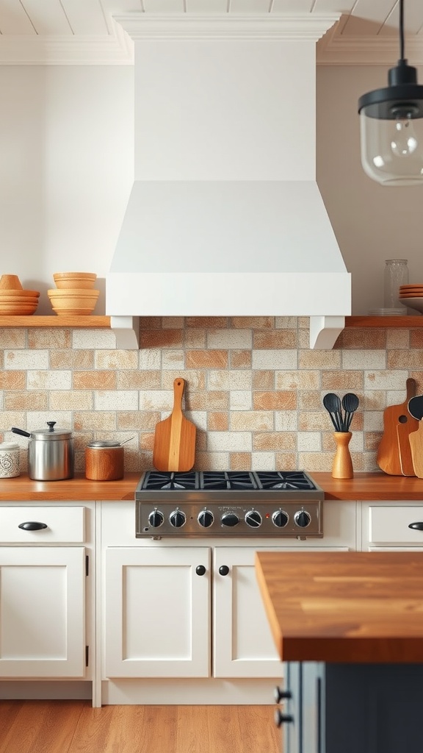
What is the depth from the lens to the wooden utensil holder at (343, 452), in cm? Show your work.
Opposite edges: (342, 432), (342, 479)
Physical size across the line of sight: about 21.9 cm
Size in pixels = 479 - 432 = 47 px
Focal length: about 710 px
Distance from the camera = focal length * physical size / size in pixels = 710 * 21.9 / 47 = 330.8 cm
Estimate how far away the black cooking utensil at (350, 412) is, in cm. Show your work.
Opposite edges: (348, 393), (348, 431)
Physical size across the line of sight: about 18.2 cm
Size in pixels = 431 - 393 = 38 px
Distance from the camera = focal length * physical size / size in pixels = 710 * 18.2 / 38 = 340.1 cm
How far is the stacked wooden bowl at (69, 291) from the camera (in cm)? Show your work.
Opposite edges: (47, 293), (99, 293)
Physical size across the line of sight: about 23.8 cm
Size in pixels = 99 - 47 = 52 px
Distance from the camera = focal length * physical size / size in pixels = 710 * 23.8 / 52 = 325.0 cm
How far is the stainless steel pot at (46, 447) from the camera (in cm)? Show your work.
Opposite edges: (11, 432), (71, 432)
Physical size across the line of sight: about 27.0 cm
Size in pixels = 71 - 11 = 60 px
Distance from the camera = focal length * physical size / size in pixels = 710 * 27.0 / 60 = 319.5 cm
